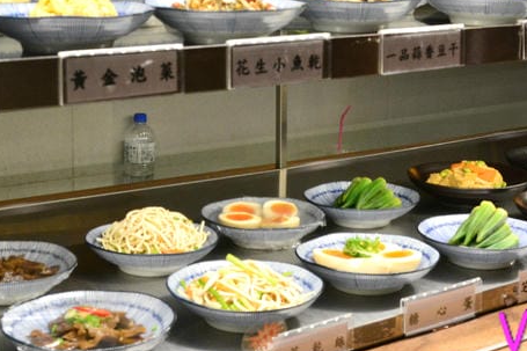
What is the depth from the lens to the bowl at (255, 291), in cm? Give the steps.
Opposite edges: (166, 281), (319, 297)
Physical span parallel to the image plane ≈ 16.3 cm
Apparent span = sqrt((319 - 166)^2 + (297 - 281)^2) = 154 px
Focal length ≈ 1040 px
Distance = focal length * physical span / apparent span = 1040 * 16.3 / 154 = 110.1 cm
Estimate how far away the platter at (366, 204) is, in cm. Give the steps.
Opposite edges: (309, 201), (418, 195)
Physical span parallel to the image plane ≈ 15.5 cm
Apparent span = sqrt((418 - 309)^2 + (201 - 195)^2) = 109 px
Distance = focal length * physical span / apparent span = 1040 * 15.5 / 109 = 147.9 cm
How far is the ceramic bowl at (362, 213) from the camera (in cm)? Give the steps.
Opposite edges: (305, 198), (419, 198)
Physical span parallel to the image plane ≈ 16.2 cm
Apparent span = 419 - 305 = 114 px
Distance = focal length * physical span / apparent span = 1040 * 16.2 / 114 = 147.8 cm
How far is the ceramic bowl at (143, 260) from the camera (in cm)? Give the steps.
Opposite edges: (85, 242), (218, 242)
Physical span parallel to the image plane ≈ 16.4 cm
Apparent span = 218 - 85 = 133 px
Distance = focal length * physical span / apparent span = 1040 * 16.4 / 133 = 128.2 cm
